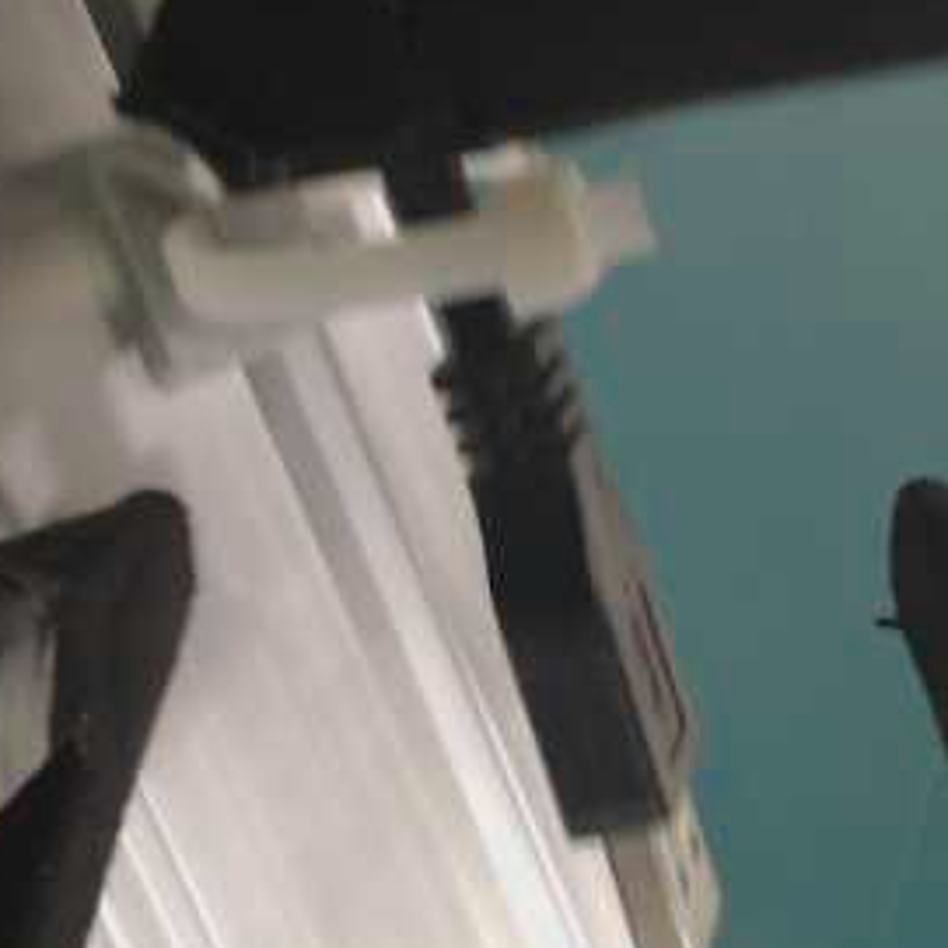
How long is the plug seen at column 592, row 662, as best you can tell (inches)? around 1.4 inches
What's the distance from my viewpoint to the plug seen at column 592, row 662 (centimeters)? 14.5 centimeters or so.
